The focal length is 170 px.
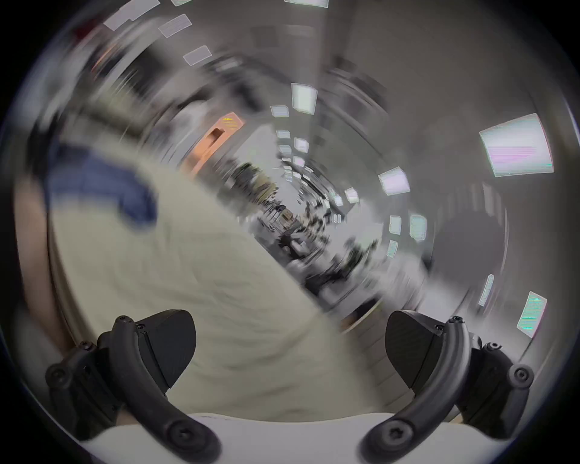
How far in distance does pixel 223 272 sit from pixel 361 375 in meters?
1.051

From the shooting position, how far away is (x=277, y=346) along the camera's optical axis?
0.472 m

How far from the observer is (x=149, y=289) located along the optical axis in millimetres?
237

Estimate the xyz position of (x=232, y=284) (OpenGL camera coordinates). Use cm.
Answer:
(-18.7, -16.9, -52.0)

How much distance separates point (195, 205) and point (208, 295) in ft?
1.503

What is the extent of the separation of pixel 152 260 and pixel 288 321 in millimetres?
578

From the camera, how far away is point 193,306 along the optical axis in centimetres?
31.6

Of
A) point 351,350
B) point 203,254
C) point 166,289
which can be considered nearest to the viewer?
point 166,289

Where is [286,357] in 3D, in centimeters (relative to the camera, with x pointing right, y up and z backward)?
(-1.0, -40.8, -46.5)

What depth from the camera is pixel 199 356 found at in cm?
23.3

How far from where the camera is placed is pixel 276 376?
35.8 cm

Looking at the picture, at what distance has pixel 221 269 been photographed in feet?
1.746

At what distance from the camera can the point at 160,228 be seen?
1.253ft

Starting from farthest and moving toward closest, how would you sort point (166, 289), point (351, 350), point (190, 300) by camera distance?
point (351, 350) > point (190, 300) > point (166, 289)

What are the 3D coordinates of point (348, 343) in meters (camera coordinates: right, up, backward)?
(0.465, -0.884, -1.133)

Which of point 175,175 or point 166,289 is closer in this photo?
point 166,289

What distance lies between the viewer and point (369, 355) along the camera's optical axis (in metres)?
0.886

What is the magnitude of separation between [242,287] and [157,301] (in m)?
0.345

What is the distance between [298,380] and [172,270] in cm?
48.6

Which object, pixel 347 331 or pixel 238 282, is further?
pixel 347 331

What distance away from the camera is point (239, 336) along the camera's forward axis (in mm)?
372

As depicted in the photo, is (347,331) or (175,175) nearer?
(175,175)

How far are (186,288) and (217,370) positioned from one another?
0.193 metres
